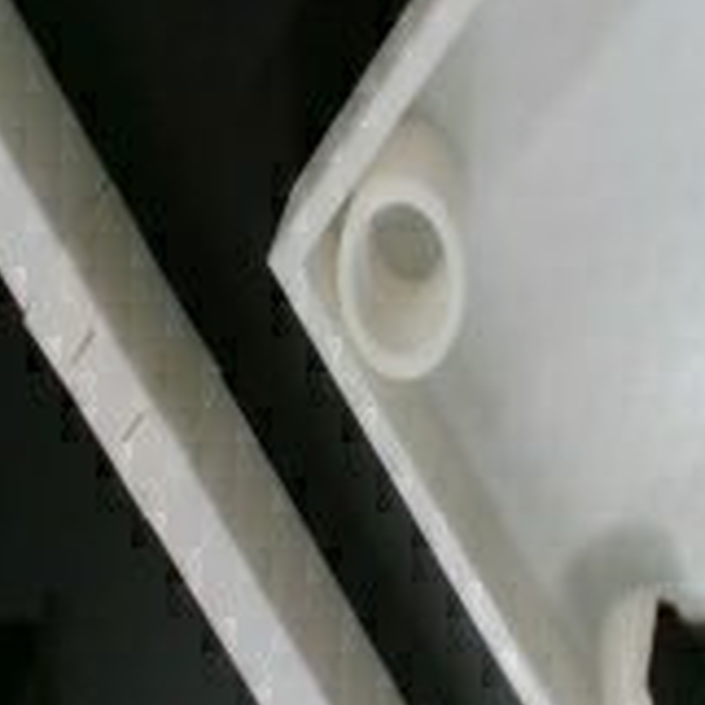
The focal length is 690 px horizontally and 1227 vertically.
camera range to the spot at (348, 186) (millimeters) = 174
measured distance the spot at (518, 356) to the spot at (111, 50) (millimeters) = 134
distant one of the spot at (567, 453), the spot at (85, 650) = spot at (85, 650)
the spot at (497, 282) range from camera (millimeters) = 202
the spot at (518, 356) depth from viewpoint (millimeters) = 207
Euclidean distance the spot at (588, 588) to the spot at (348, 186) (millimeters) = 113
measured distance the spot at (85, 650) to the spot at (497, 282) (millimeters) = 187
